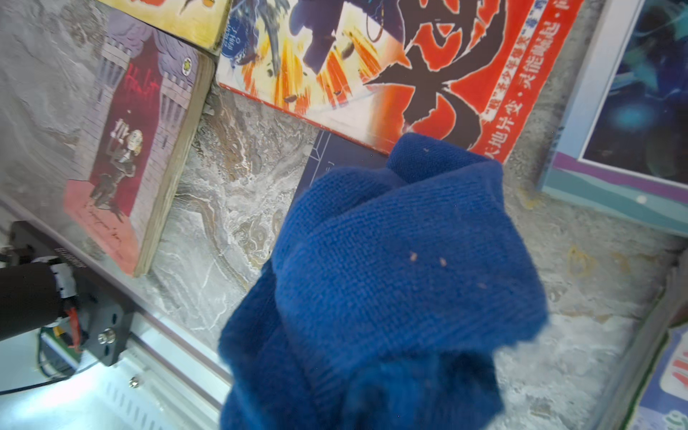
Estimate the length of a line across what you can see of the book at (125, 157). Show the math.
Physical size ≈ 20.2 cm
Endpoints: (98, 245), (164, 33)
Size in the image = sqrt((164 - 98)^2 + (245 - 33)^2) = 222 px
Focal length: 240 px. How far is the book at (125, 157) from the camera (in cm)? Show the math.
Distance from the camera = focal length * physical size / size in the image = 240 * 20.2 / 222 = 21.8 cm
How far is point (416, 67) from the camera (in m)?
0.145
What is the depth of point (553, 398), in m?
0.146
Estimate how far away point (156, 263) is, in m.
0.235
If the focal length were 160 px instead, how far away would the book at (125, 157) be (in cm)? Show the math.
Distance from the camera = focal length * physical size / size in the image = 160 * 20.2 / 222 = 14.6 cm
